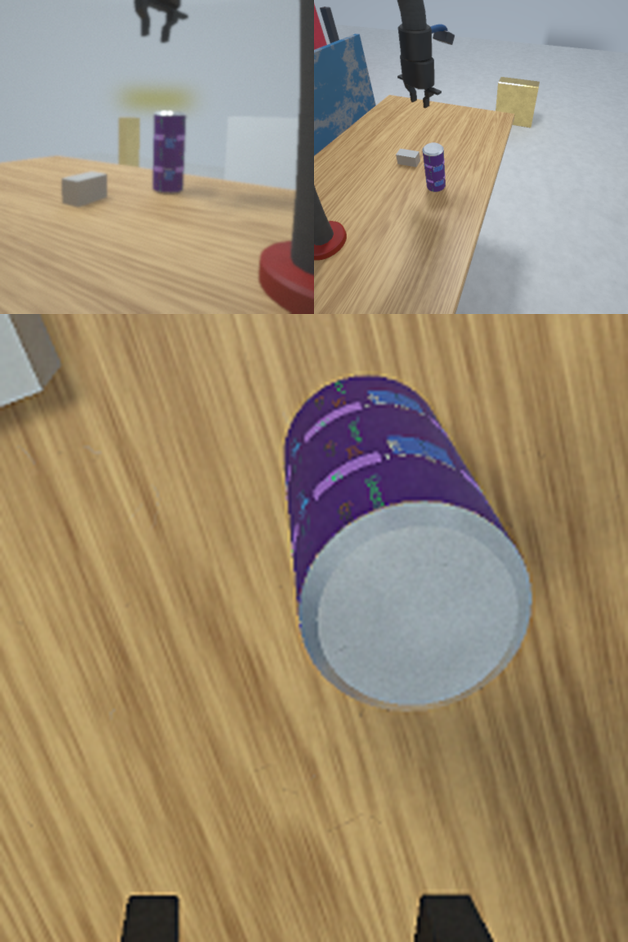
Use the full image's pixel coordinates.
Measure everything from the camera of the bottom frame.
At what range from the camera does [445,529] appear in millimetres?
235

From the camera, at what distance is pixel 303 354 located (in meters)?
0.349

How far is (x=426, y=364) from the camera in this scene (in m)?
0.353

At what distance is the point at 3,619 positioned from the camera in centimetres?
38.4

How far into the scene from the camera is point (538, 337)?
351 millimetres

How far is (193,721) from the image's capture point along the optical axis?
1.337 ft

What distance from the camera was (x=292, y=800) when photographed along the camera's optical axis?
426 mm

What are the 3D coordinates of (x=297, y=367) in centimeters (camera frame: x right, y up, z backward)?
(-0.6, 8.6, -35.1)

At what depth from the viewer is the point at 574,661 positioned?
40.4 cm

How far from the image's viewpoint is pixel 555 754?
0.422 meters
